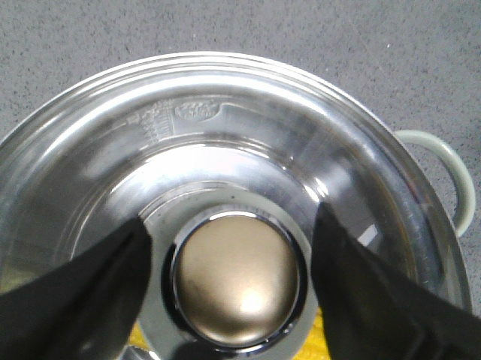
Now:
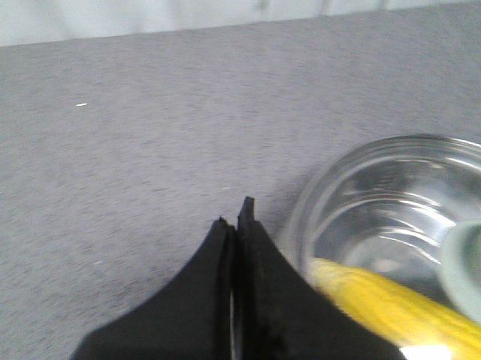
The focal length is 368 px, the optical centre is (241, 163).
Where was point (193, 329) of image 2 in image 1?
on the gripper
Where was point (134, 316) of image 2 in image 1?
on the gripper
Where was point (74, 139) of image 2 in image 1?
out of view
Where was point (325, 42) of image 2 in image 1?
out of view
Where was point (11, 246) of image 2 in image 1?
out of view
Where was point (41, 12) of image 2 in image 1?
out of view
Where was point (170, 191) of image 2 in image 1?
out of view
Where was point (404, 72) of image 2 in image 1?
out of view
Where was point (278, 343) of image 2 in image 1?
on the gripper
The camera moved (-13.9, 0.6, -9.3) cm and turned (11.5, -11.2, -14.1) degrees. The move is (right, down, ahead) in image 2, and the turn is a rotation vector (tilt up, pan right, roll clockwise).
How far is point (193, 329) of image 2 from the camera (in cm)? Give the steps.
In image 1: it moves with the camera, so can't triangulate
Estimated depth: about 6.1 cm
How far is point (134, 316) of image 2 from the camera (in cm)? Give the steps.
In image 1: it moves with the camera, so can't triangulate
Estimated depth: about 6.4 cm
